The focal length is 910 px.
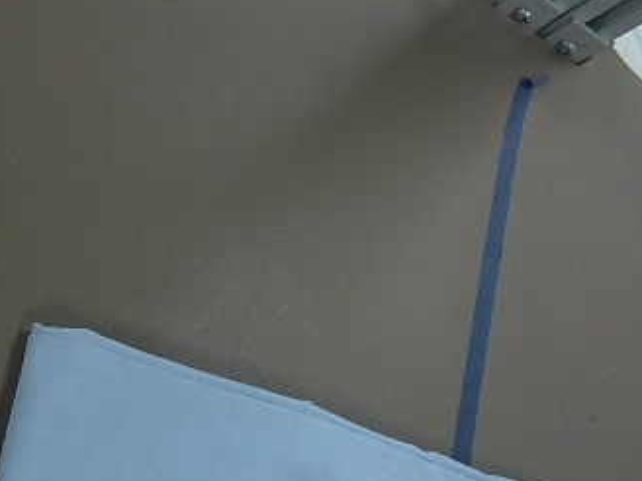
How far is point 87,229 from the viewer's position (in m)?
0.320

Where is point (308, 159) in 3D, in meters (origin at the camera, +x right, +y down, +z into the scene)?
(-0.006, -0.035, 0.390)

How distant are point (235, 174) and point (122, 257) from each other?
0.211 ft

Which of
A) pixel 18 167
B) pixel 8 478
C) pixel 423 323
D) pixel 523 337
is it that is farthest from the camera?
pixel 523 337

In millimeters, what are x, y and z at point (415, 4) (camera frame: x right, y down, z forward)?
(46, -116, 460)

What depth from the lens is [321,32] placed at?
0.417 m

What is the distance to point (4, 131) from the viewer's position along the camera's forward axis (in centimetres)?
31.3

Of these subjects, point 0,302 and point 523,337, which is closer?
point 0,302

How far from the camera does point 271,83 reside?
0.391 m

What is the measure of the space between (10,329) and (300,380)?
11.5 cm

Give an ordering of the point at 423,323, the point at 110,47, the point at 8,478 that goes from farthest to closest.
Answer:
the point at 423,323 > the point at 110,47 > the point at 8,478

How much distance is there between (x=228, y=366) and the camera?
33.7 cm

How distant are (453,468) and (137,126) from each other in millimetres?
190

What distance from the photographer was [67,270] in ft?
1.020

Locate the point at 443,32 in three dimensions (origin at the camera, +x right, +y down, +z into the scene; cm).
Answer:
(6.0, -10.4, 46.4)

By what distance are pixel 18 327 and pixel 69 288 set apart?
0.023 m

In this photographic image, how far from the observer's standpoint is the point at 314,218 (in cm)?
38.2

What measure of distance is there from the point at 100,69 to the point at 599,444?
0.925 ft

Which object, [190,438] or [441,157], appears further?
[441,157]

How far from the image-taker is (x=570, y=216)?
1.566 feet

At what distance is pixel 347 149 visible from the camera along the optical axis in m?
0.404

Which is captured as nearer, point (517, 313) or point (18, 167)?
point (18, 167)

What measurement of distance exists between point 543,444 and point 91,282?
21.9 cm
